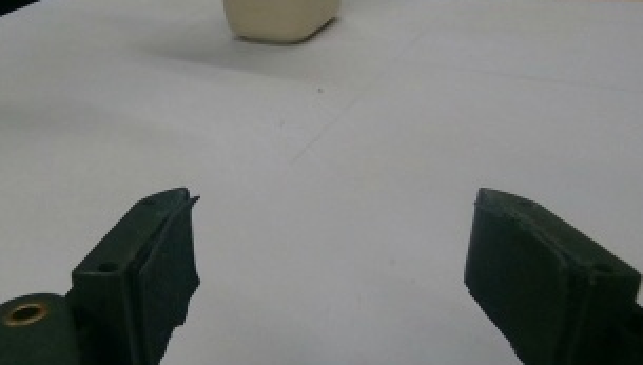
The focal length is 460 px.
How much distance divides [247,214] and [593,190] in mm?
154

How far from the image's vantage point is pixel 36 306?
65mm

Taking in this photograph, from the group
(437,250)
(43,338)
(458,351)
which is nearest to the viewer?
(43,338)

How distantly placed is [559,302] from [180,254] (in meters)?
0.067

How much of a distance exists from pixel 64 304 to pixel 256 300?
0.113 m

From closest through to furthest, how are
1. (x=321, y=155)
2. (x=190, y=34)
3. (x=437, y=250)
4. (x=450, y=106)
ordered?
(x=437, y=250) → (x=321, y=155) → (x=450, y=106) → (x=190, y=34)

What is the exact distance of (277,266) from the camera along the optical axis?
7.37 inches

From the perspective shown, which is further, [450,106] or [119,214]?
[450,106]

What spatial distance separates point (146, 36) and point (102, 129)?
6.59 inches

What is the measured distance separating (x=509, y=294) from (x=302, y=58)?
0.948 feet

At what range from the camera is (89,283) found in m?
0.066

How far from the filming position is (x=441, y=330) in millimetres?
159

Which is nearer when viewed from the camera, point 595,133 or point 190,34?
point 595,133

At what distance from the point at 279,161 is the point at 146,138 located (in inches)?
3.65

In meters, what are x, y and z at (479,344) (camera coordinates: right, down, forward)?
(0.053, 0.054, 0.153)

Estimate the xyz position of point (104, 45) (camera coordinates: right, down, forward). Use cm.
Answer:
(-20.2, -12.7, 42.1)

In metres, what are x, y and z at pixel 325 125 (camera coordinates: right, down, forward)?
(0.002, -0.033, 0.270)

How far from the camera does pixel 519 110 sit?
0.860 feet

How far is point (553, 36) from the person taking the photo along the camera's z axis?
0.332 metres

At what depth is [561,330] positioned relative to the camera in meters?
0.073

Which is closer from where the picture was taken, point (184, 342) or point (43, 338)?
point (43, 338)

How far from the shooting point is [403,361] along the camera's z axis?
150mm

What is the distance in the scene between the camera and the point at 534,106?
263 mm
